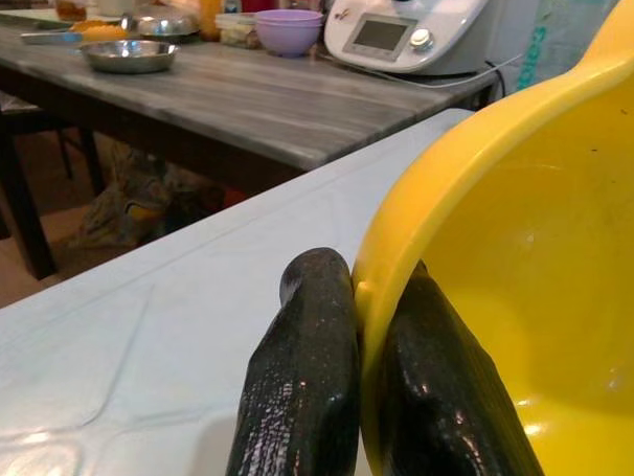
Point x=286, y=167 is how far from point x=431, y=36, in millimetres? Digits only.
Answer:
439
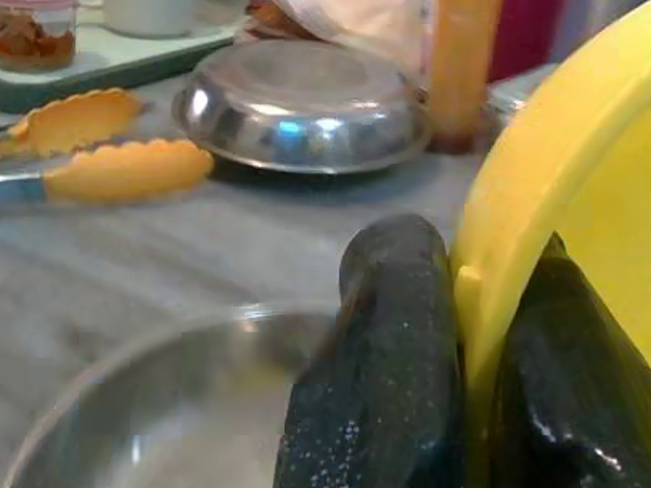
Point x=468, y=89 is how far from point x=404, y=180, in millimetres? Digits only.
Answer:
106
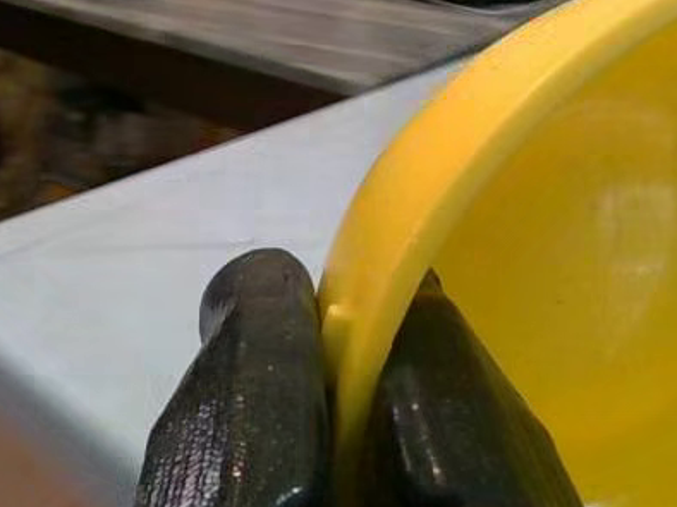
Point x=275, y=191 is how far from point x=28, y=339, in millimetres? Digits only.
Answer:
171
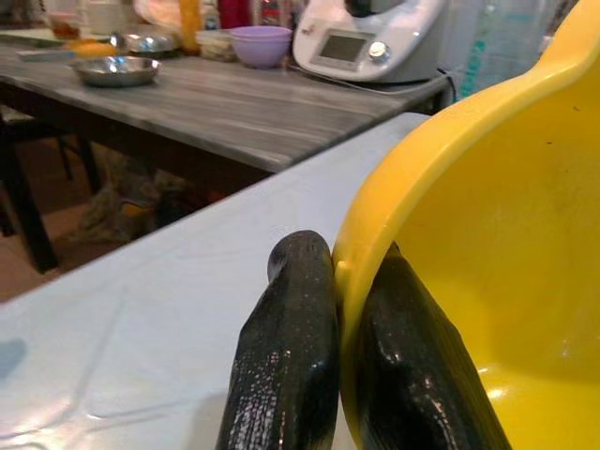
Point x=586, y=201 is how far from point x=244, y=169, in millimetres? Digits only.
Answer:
374
